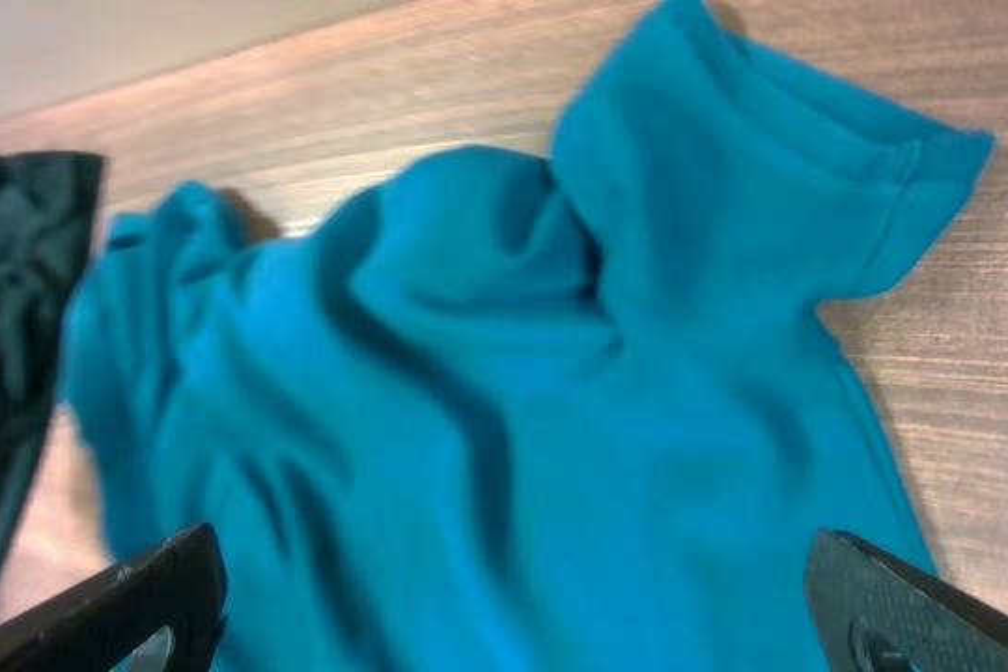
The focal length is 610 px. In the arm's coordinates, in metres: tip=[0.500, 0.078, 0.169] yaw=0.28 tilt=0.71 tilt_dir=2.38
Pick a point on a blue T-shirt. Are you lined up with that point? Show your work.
Blue T-shirt: at (493, 402)
Going straight down, the gripper lands at: (696, 485)
Gap right in the picture ~ -0.097 m
Gap up in the picture ~ 0.036 m
Picture right, in the arm's axes = (cos(yaw), sin(yaw)) = (cos(0.28), sin(0.28)) = (0.961, 0.276)
Picture up, in the arm's axes = (-sin(yaw), cos(yaw)) = (-0.276, 0.961)
Move = gap right * picture right + gap up * picture up = -0.097 * (0.961, 0.276) + 0.036 * (-0.276, 0.961) = (-0.103, 0.008) m
New position = tip + move = (0.500, 0.078) + (-0.103, 0.008) = (0.397, 0.086) m
Distance to move = sqrt((-0.103)**2 + 0.008**2) = 0.103 m
Lined up (within 0.02 m)? 0.103 >= 0.02, so no
